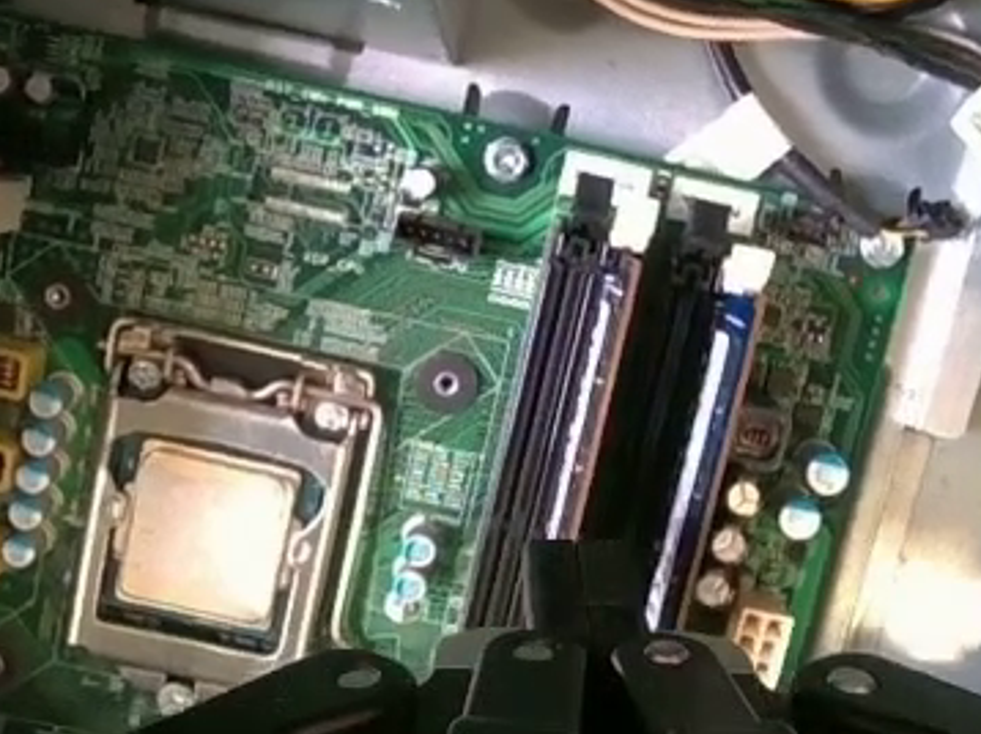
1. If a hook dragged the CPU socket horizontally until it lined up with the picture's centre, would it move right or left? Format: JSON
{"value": "right"}
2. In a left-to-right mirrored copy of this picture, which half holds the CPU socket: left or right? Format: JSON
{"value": "right"}
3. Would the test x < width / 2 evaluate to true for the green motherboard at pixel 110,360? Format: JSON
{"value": "yes"}
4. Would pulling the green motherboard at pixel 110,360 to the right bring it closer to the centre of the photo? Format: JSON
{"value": "yes"}
